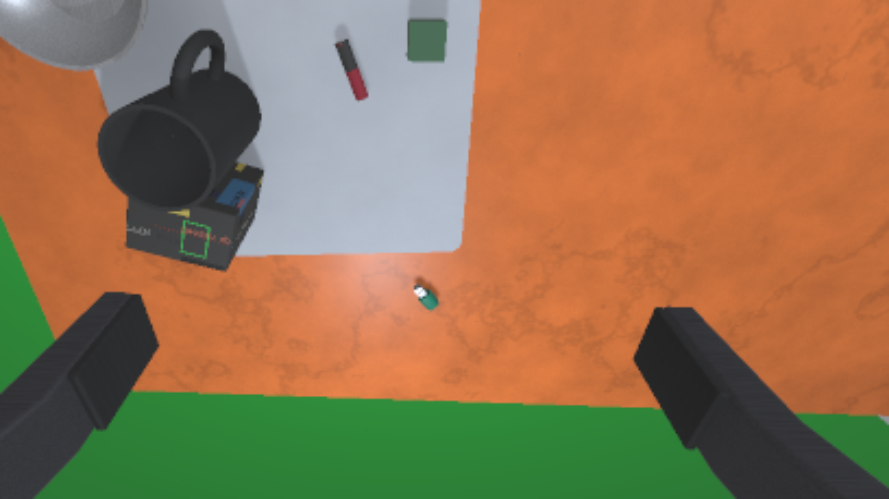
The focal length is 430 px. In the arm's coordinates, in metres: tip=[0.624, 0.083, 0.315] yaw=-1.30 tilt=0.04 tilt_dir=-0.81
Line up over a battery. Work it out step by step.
Battery: pixel (351, 70)
Spot straight below the gripper: (386, 71)
Offset right in the picture: about -0.025 m
Offset up in the picture: about 0.002 m
Picture right, in the arm's axes = (cos(yaw), sin(yaw)) = (cos(-1.30), sin(-1.30)) = (0.267, -0.964)
Picture up, in the arm's axes = (-sin(yaw), cos(yaw)) = (0.964, 0.267)
Move = offset right * picture right + offset up * picture up = -0.025 * (0.267, -0.964) + 0.002 * (0.964, 0.267) = (-0.005, 0.025) m
Target = tip + move = (0.624, 0.083) + (-0.005, 0.025) = (0.619, 0.108) m
Length of the move = sqrt((-0.005)^2 + 0.025^2) = 0.025 m
Lined up to begin with (within 0.02 m)? 0.025 >= 0.02, so no
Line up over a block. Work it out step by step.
Block: pixel (425, 40)
Spot straight below the gripper: (386, 71)
Offset right in the picture: about 0.027 m
Offset up in the picture: about 0.026 m
Picture right, in the arm's axes = (cos(yaw), sin(yaw)) = (cos(-1.30), sin(-1.30)) = (0.267, -0.964)
Picture up, in the arm's axes = (-sin(yaw), cos(yaw)) = (0.964, 0.267)
Move = offset right * picture right + offset up * picture up = 0.027 * (0.267, -0.964) + 0.026 * (0.964, 0.267) = (0.032, -0.019) m
Target = tip + move = (0.624, 0.083) + (0.032, -0.019) = (0.656, 0.064) m
Length of the move = sqrt(0.032^2 + (-0.019)^2) = 0.037 m
Lined up to begin with (within 0.02 m)? 0.037 >= 0.02, so no
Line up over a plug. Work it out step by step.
Plug: pixel (425, 297)
Spot straight below the gripper: (386, 71)
Offset right in the picture: about 0.042 m
Offset up in the picture: about -0.213 m
Picture right, in the arm's axes = (cos(yaw), sin(yaw)) = (cos(-1.30), sin(-1.30)) = (0.267, -0.964)
Picture up, in the arm's axes = (-sin(yaw), cos(yaw)) = (0.964, 0.267)
Move = offset right * picture right + offset up * picture up = 0.042 * (0.267, -0.964) + (-0.213) * (0.964, 0.267) = (-0.194, -0.097) m
Target = tip + move = (0.624, 0.083) + (-0.194, -0.097) = (0.430, -0.014) m
Length of the move = sqrt((-0.194)^2 + (-0.097)^2) = 0.217 m
Lined up to begin with (within 0.02 m)? 0.217 >= 0.02, so no
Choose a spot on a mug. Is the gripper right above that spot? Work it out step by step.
Mug: pixel (171, 149)
Spot straight below the gripper: (386, 71)
Offset right in the picture: about -0.160 m
Offset up in the picture: about -0.050 m
Picture right, in the arm's axes = (cos(yaw), sin(yaw)) = (cos(-1.30), sin(-1.30)) = (0.267, -0.964)
Picture up, in the arm's axes = (-sin(yaw), cos(yaw)) = (0.964, 0.267)
Move = offset right * picture right + offset up * picture up = -0.160 * (0.267, -0.964) + (-0.050) * (0.964, 0.267) = (-0.091, 0.141) m
Target = tip + move = (0.624, 0.083) + (-0.091, 0.141) = (0.533, 0.224) m
Length of the move = sqrt((-0.091)^2 + 0.141^2) = 0.168 m
Lined up (within 0.02 m)? 0.168 >= 0.02, so no
